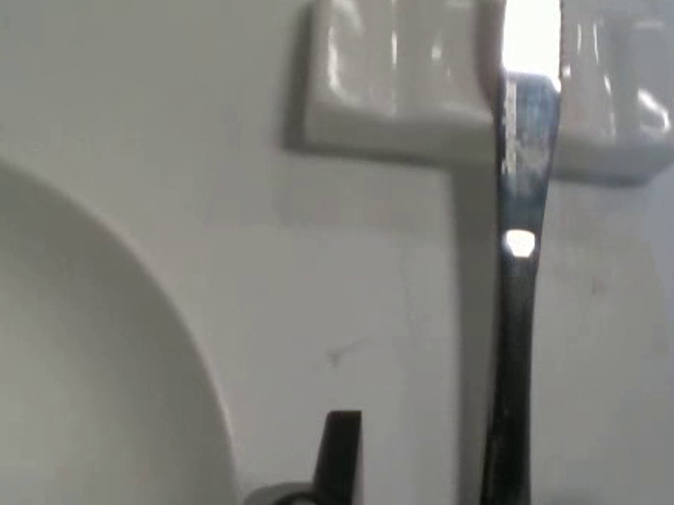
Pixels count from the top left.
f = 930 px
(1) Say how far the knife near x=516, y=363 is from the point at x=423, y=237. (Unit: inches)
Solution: Roughly 1.7 in
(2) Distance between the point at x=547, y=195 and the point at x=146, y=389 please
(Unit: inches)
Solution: Roughly 4.7 in
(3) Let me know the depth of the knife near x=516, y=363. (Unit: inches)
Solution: Roughly 9.3 in
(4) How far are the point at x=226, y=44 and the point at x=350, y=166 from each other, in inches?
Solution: Roughly 1.9 in
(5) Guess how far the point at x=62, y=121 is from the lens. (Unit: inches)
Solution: Roughly 9.8 in
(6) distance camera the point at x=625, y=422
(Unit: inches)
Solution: Roughly 9.7 in
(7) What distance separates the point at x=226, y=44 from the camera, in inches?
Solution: Roughly 10.2 in
